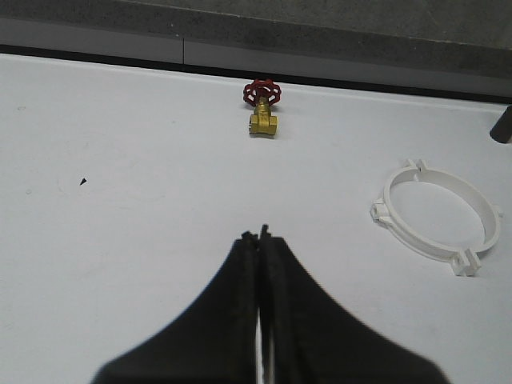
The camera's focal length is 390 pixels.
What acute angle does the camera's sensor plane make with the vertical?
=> 48°
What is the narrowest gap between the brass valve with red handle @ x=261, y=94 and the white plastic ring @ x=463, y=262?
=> 14.8 centimetres
